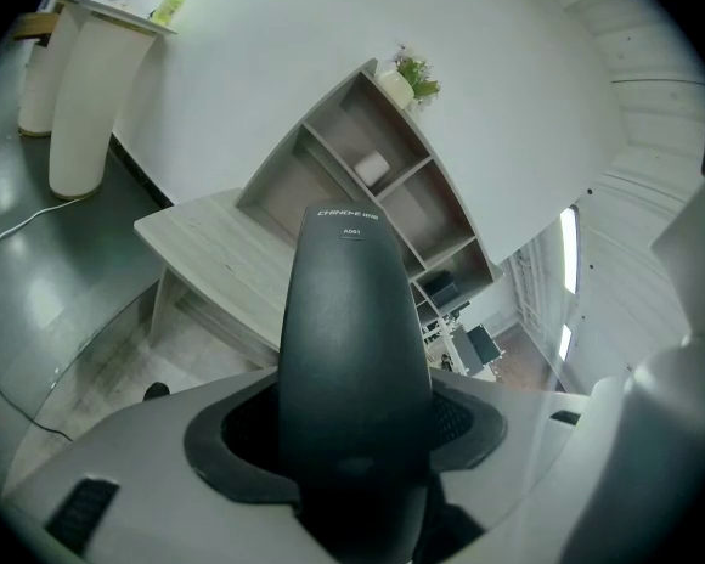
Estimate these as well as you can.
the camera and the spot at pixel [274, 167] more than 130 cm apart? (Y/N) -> N
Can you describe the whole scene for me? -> A wide, tilted fisheye view shows a room with pale walls and a wooden desk with an open shelf unit, with a potted plant on top and a few items in its compartments. In the foreground, a black handset with lettering on its end sits between the grey parts of a gripper. Thick white curved supports stand at the upper left, and bright ceiling lights show on the right.
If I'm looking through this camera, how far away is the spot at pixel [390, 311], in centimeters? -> 9.0 cm
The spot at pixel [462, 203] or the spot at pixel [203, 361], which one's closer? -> the spot at pixel [462, 203]
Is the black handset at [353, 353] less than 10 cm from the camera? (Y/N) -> Y
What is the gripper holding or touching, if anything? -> A black handset
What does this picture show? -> It shows a black handset at a grey gripper, with a wooden desk and shelf unit in a pale room behind it.
